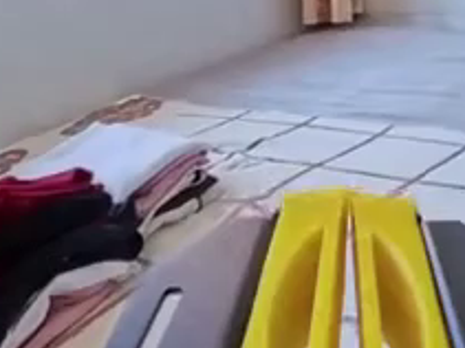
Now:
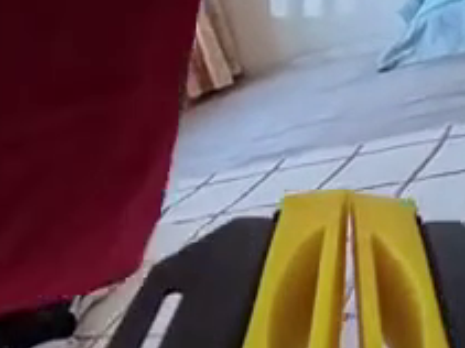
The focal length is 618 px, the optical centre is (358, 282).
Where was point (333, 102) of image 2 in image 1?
[453, 76]
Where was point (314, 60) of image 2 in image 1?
[438, 23]
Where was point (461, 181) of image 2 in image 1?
out of view
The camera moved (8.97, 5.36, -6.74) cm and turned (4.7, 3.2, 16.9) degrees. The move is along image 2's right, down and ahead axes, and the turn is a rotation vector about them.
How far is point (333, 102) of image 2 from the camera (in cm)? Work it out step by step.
In image 1: (453, 76)
Lens distortion: too large to triangulate
Depth ≈ 183.0 cm
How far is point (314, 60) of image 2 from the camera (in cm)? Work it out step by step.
In image 1: (438, 23)
Lens distortion: too large to triangulate
Depth ≈ 248.5 cm
